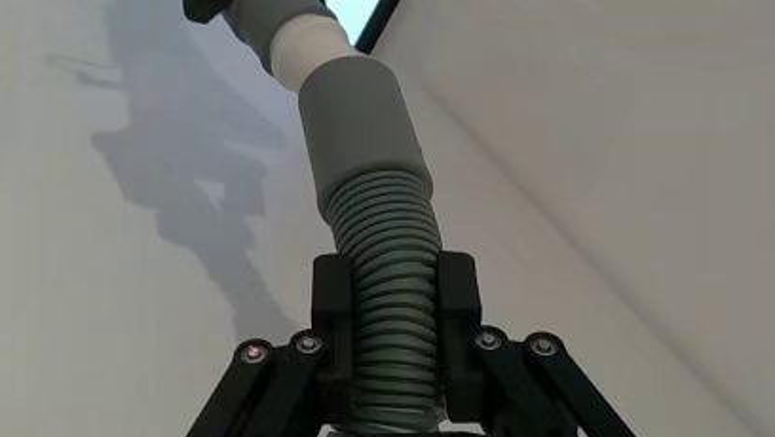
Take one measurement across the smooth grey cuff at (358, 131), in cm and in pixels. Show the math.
Actual size ≈ 2.9 cm
Edges: (307, 142), (411, 121)
Size in the image = √((411 - 307)² + (142 - 121)²) = 106 px
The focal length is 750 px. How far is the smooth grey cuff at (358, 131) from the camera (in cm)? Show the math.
Distance = focal length × actual size / size in the image = 750 × 2.9 / 106 = 20.5 cm
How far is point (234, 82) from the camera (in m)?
0.595
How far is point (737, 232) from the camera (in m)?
0.634
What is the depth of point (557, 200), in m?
0.804
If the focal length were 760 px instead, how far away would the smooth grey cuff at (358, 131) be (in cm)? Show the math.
Distance = focal length × actual size / size in the image = 760 × 2.9 / 106 = 20.8 cm
